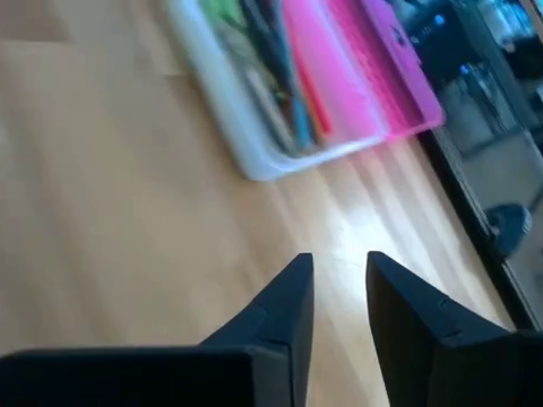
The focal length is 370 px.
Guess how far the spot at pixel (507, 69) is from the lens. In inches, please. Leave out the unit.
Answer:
94.3
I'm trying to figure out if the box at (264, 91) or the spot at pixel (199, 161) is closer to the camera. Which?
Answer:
spot at pixel (199, 161)
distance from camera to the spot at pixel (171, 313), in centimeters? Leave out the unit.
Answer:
17.5
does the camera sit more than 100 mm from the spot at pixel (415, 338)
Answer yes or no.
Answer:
No
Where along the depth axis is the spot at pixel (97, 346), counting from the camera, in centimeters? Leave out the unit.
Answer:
15.3
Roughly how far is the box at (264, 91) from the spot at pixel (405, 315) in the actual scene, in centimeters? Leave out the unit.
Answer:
22.1
